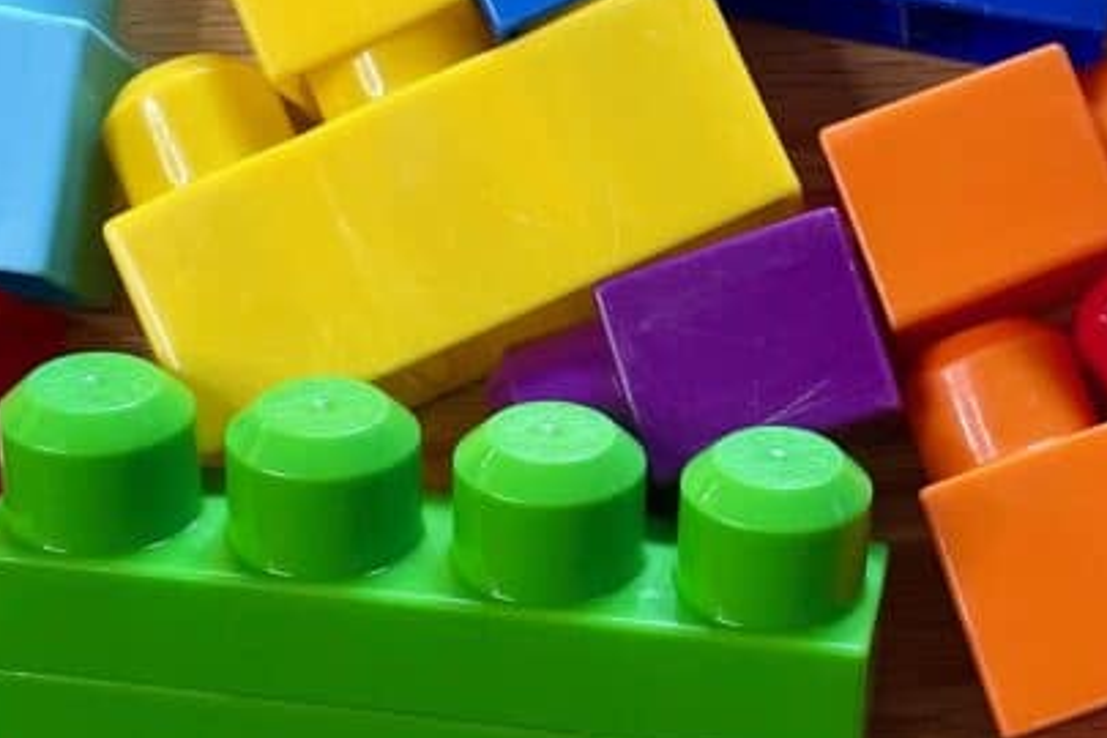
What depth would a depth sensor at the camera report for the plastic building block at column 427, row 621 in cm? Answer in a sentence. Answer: The z-distance from the camera to the plastic building block at column 427, row 621 is 52.3 cm.
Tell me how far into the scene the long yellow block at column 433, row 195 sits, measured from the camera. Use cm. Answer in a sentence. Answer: The long yellow block at column 433, row 195 is at a depth of 53.4 cm.
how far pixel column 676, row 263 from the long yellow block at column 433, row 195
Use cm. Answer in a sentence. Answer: The distance of pixel column 676, row 263 from the long yellow block at column 433, row 195 is about 3.6 cm.
